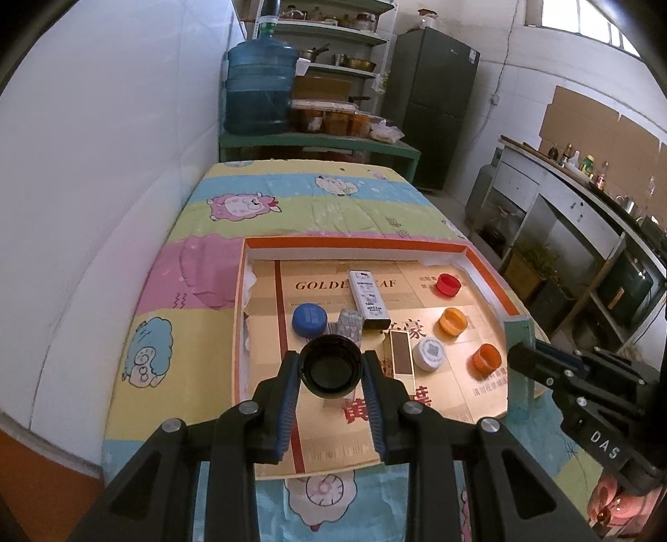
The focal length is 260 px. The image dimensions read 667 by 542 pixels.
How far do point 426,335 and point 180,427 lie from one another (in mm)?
222

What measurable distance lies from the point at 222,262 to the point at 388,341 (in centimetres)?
19.9

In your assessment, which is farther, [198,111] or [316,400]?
[198,111]

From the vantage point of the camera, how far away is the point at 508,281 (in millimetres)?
1187

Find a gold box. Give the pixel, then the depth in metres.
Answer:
(402, 355), 0.192 metres

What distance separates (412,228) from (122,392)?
1.448ft

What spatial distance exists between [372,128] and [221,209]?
840 millimetres

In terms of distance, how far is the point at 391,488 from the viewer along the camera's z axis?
12.6cm

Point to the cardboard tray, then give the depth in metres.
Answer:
[360, 246], 0.301 metres

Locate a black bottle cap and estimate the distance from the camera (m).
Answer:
(331, 369), 0.117 m

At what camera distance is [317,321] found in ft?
0.685

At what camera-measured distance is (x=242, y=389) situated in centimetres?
15.9

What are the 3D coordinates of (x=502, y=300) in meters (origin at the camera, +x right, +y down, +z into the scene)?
(0.208, 0.032, 0.269)

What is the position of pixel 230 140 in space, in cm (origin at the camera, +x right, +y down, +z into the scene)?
(-36.5, -47.5, 78.8)

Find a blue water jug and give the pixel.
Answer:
(259, 90)

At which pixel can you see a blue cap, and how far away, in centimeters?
(310,319), 20.8 centimeters

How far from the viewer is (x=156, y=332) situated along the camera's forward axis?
191 millimetres

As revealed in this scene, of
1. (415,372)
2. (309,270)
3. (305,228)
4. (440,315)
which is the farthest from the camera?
(305,228)

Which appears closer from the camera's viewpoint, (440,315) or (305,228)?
(440,315)

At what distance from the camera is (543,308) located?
0.972 meters

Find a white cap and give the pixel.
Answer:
(430, 354)

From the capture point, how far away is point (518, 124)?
135.6 centimetres

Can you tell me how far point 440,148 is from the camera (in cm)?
191.2
